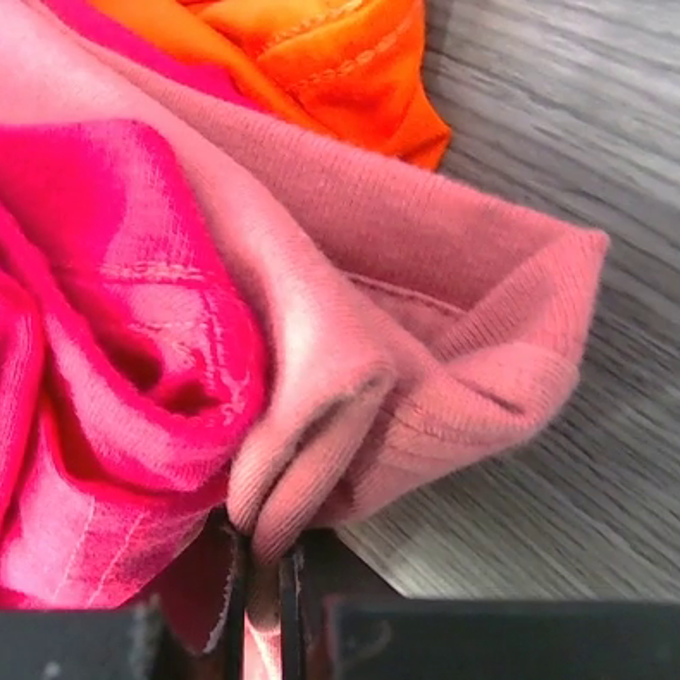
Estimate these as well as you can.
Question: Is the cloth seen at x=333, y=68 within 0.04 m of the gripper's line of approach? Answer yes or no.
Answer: No

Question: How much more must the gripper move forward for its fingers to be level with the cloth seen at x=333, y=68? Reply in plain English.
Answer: Approx. 0.026 m.

